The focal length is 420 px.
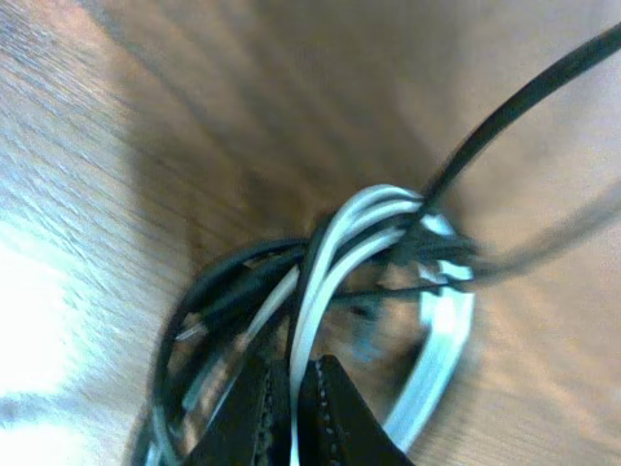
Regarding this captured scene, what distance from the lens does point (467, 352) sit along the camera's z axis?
198 millimetres

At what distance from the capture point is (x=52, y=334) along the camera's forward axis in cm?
11.9

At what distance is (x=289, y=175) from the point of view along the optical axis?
5.39 inches

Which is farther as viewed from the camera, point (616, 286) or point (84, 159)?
point (616, 286)

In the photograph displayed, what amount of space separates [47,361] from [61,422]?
2.2cm

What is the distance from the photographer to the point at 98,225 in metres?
0.12

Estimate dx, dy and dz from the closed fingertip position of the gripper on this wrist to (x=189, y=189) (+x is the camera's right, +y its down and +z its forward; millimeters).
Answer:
(-31, -47, 30)

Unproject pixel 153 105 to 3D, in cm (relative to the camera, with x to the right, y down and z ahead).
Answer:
(-4.4, -3.5, 11.4)

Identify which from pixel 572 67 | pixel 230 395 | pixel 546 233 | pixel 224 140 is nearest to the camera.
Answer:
pixel 230 395

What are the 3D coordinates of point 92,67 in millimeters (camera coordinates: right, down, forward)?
(-57, -43, 106)

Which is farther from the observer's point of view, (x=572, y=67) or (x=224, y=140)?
(x=572, y=67)

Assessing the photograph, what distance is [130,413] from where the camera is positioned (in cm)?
13.6

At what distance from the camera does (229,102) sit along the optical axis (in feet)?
0.40

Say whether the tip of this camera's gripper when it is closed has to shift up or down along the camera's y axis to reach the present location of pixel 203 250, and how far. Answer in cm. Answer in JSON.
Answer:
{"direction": "up", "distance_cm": 2.8}

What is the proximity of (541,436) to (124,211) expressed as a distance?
258 millimetres

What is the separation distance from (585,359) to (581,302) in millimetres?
41

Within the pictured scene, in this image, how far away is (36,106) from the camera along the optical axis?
0.10m

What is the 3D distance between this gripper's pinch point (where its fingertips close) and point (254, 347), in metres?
0.04

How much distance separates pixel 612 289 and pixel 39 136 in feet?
0.90

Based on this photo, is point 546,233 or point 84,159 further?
point 546,233

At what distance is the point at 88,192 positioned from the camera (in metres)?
0.11

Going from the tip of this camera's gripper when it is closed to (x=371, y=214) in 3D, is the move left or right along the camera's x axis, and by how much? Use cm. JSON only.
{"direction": "right", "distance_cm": 2.5}

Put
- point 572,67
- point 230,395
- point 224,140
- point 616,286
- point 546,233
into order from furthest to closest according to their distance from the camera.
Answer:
point 616,286
point 546,233
point 572,67
point 224,140
point 230,395

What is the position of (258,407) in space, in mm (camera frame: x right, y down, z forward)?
(-9, 29, 70)

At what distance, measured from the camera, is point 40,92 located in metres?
0.10

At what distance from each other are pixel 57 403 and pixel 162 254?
2.22 inches

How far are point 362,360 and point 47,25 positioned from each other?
152mm
